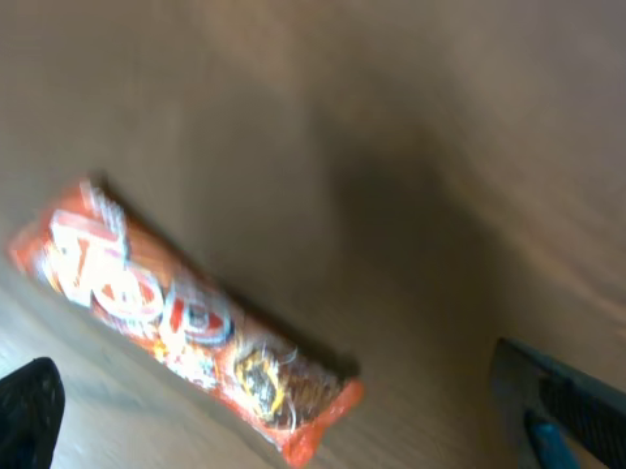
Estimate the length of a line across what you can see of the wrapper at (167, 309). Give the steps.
Actual size ≈ 17.0 cm
Edge pixels: (44, 216), (325, 428)
Apparent size = √((325 − 44)² + (428 − 216)²) = 352 px
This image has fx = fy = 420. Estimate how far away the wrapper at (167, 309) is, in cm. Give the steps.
Distance from the camera = focal length × actual size ÷ apparent size = 420 × 17.0 ÷ 352 = 20.3 cm
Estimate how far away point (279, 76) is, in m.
0.244
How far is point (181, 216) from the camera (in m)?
0.219
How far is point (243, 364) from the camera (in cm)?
19.0
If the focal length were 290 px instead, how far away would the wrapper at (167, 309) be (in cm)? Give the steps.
Distance from the camera = focal length × actual size ÷ apparent size = 290 × 17.0 ÷ 352 = 14.0 cm
